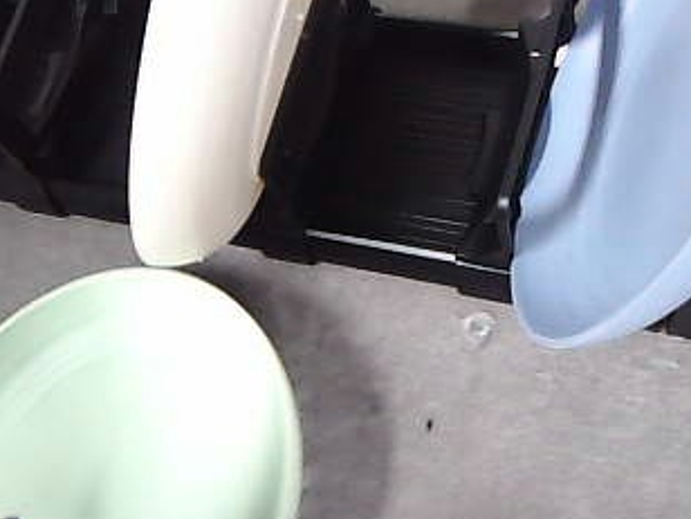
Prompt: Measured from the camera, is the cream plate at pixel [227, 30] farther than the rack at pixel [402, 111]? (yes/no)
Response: No

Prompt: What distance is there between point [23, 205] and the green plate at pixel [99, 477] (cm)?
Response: 14.0

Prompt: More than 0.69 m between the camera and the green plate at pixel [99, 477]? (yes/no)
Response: No

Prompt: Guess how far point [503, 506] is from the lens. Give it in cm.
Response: 37.6

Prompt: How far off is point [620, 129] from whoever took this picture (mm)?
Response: 391

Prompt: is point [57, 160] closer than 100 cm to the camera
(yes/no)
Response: Yes

